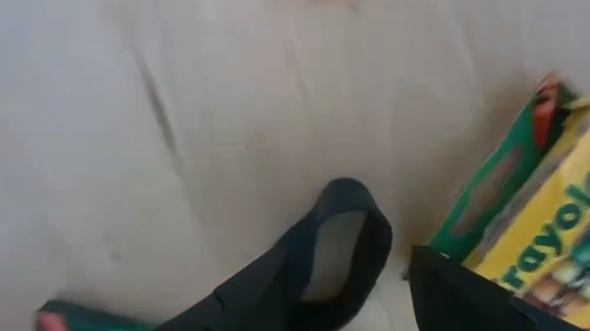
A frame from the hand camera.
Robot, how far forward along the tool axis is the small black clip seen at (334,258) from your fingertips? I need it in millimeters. 10
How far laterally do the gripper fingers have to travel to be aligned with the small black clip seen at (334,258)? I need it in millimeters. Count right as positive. -4
